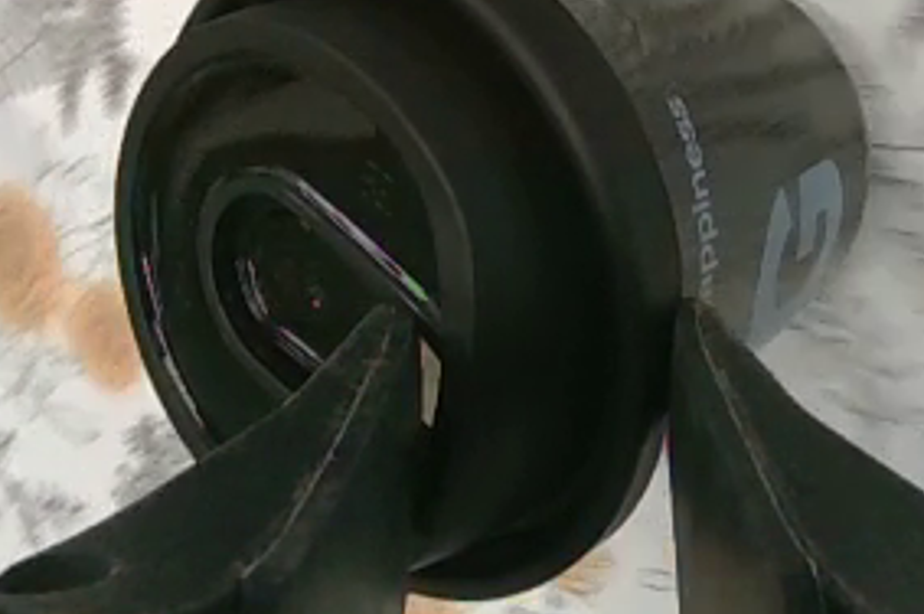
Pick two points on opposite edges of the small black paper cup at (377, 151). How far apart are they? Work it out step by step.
Actual size ≈ 7.0 cm
Opposite edges: (182, 28), (671, 337)
Size in pixels = sqrt((671 - 182)^2 + (337 - 28)^2) = 578 px
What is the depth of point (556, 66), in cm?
14.3
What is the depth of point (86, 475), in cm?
35.0
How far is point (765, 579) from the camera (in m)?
0.09
